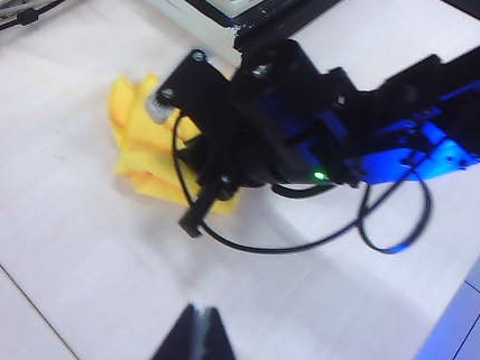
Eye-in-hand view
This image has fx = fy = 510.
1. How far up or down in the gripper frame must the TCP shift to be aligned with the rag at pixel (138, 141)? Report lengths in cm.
19.0 centimeters down
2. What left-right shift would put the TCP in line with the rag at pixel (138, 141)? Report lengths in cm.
10.5 centimeters to the left
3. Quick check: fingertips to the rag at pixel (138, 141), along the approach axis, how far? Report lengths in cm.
approximately 35.8 centimeters
